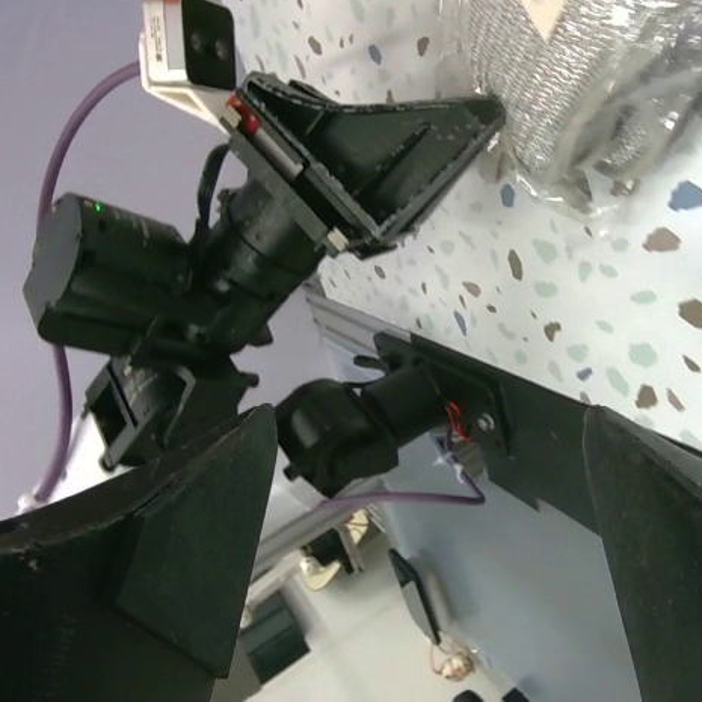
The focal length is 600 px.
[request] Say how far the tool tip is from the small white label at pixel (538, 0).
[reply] Looks like 0.167 metres.
